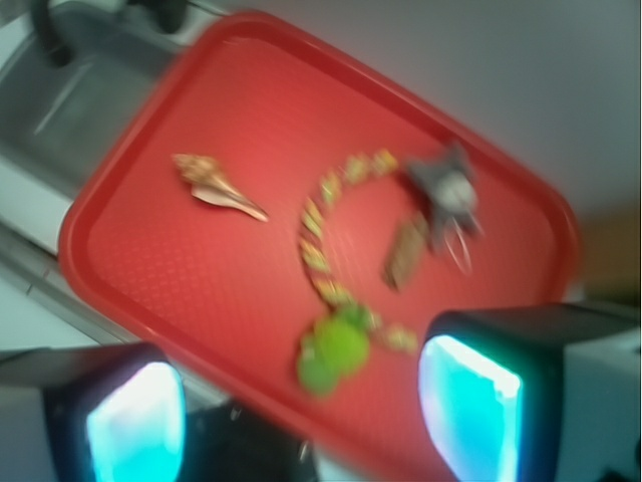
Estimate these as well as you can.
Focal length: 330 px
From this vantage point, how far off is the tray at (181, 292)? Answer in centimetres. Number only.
26.1
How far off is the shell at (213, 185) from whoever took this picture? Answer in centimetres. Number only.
25.2
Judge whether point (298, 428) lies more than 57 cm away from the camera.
no
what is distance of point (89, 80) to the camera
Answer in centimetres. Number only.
28.1
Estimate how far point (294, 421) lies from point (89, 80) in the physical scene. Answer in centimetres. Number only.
34.0
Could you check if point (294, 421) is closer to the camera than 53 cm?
yes
